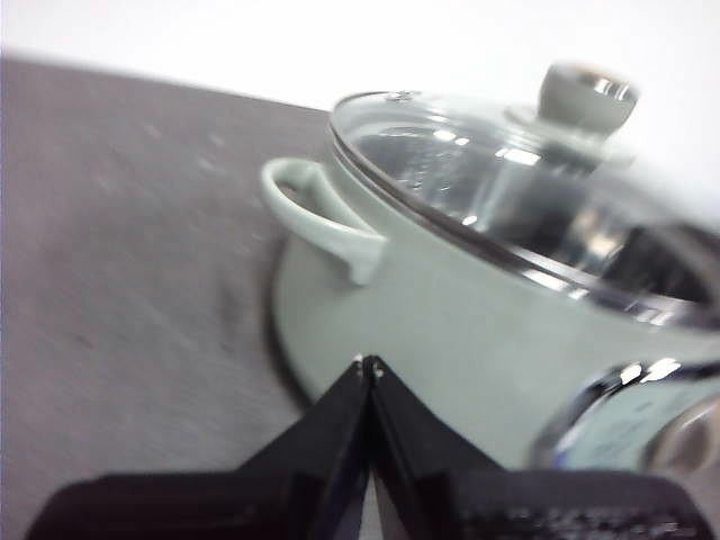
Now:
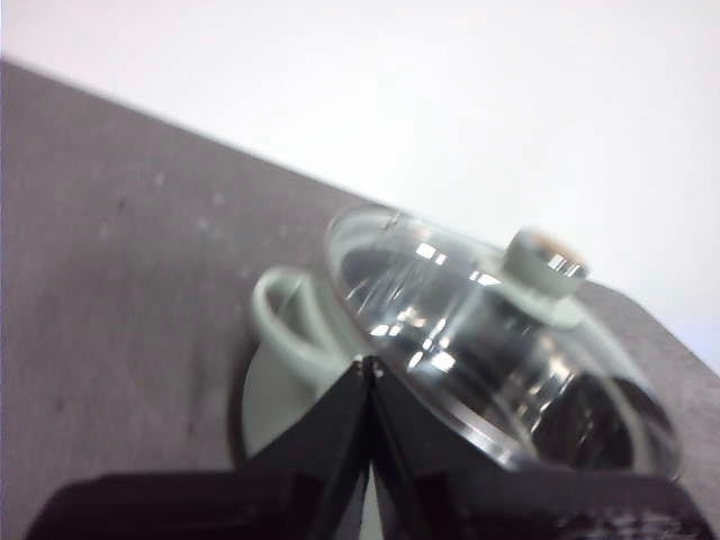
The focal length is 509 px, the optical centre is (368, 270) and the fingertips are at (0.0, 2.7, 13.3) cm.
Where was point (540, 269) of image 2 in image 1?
[584, 96]
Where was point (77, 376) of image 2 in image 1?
[97, 313]
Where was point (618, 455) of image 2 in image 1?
[692, 301]
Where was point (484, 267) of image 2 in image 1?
[516, 118]
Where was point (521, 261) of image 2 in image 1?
[560, 93]
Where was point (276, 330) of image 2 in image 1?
[296, 206]
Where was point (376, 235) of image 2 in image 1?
[387, 121]
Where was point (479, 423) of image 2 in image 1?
[548, 262]
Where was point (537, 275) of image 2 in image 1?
[581, 105]
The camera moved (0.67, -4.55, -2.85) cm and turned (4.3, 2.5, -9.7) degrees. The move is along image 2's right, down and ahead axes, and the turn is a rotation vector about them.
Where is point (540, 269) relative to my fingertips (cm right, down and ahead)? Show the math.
Match in image 1: (584, 96)
Lens distortion: small
Without the rotation = (584, 96) rotated by (-4.3, -2.5, 9.7) degrees = (576, 175)
Shift in y = 175 - 269 = -94 px
Pixels from centre = 175 - 270 = -95 px
Depth = (focal length * move down - pixels from centre * move ahead) / shift = (509 * (-4.55) - (-95) * (-2.85)) / (-94) = (-2315.95 - 270.75) / (-94) = -2586.7 / (-94) = 27.5 cm
Right of the camera = (x - centre x) * depth / focal length = (540 - 368) * 27.5 / 509 = 9.3 cm
Down from the camera = (y - centre y) * depth / focal length = (269 - 270) * 27.5 / 509 = -0.1 cm
Offset = (right, down, depth) - fingertips = (9.3, -0.1, 27.5) - (0.0, 2.7, 13.3) = (9.3, -2.8, 14.2) cm
If I closed now, would that point be between the fingertips? no
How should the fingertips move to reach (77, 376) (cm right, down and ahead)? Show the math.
Match in image 1: (97, 313)
Lens distortion: small
Without the rotation = (97, 313) rotated by (-4.3, -2.5, 9.7) degrees = (59, 303)
Shift in y = 303 - 376 = -73 px
Pixels from centre = 303 - 270 = 33 px
Depth = (focal length * move down - pixels from centre * move ahead) / shift = (509 * (-4.55) - 33 * (-2.85)) / (-73) = (-2315.95 - (-94.05)) / (-73) = -2221.9 / (-73) = 30.4 cm
Right of the camera = (x - centre x) * depth / focal length = (77 - 368) * 30.4 / 509 = -17.4 cm
Down from the camera = (y - centre y) * depth / focal length = (376 - 270) * 30.4 / 509 = 6.3 cm
Offset = (right, down, depth) - fingertips = (-17.4, 6.3, 30.4) - (0.0, 2.7, 13.3) = (-17.4, 3.6, 17.1) cm
If I closed now, would that point be between the fingertips? no
